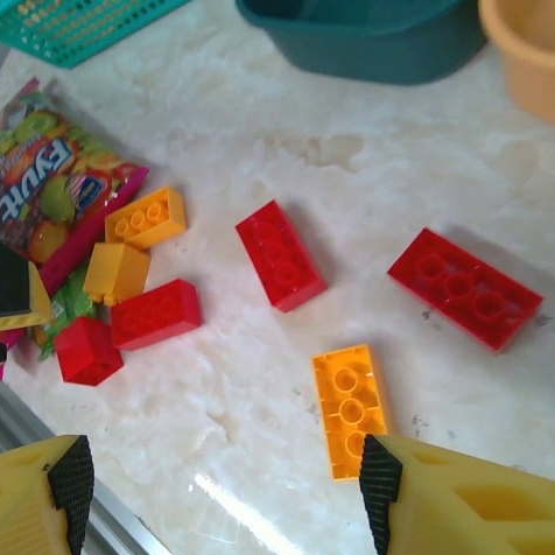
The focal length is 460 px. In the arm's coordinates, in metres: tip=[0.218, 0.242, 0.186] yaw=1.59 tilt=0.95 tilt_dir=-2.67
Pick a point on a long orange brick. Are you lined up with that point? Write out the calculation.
Long orange brick: pixel (350, 408)
Where the gripper would land if lowered vertically: (402, 460)
Error right in the picture ≈ -0.019 m
Error up in the picture ≈ 0.025 m
Picture right, in the arm's axes = (cos(yaw), sin(yaw)) = (cos(1.59), sin(1.59)) = (-0.019, 1.000)
Picture up, in the arm's axes = (-sin(yaw), cos(yaw)) = (-1.000, -0.019)
Move = error right × picture right + error up × picture up = -0.019 × (-0.019, 1.000) + 0.025 × (-1.000, -0.019) = (-0.025, -0.019) m
Target = tip + move = (0.218, 0.242) + (-0.025, -0.019) = (0.193, 0.223) m
Length of the move = √((-0.025)² + (-0.019)²) = 0.031 m
Lined up (within 0.02 m)? 0.031 ≥ 0.02, so no
